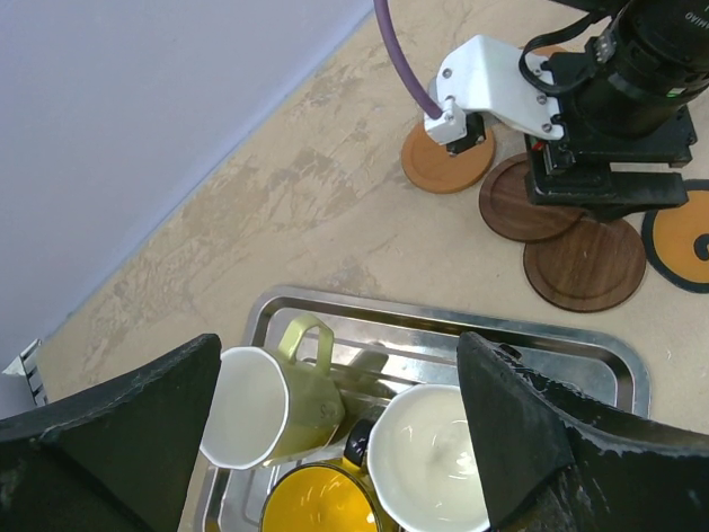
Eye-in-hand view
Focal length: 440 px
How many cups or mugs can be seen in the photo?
There are three cups or mugs.

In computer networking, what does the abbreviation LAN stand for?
Local area network

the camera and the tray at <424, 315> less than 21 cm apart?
No.

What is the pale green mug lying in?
A shiny metal tray

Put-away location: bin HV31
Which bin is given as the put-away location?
Bin HV31

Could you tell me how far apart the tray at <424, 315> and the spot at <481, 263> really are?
7 cm or so.

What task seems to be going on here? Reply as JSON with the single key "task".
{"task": "handling mugs and coasters with robot grippers"}

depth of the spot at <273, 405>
Approximately 32 cm.

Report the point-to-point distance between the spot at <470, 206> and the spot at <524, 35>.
Somewhere around 19 cm.

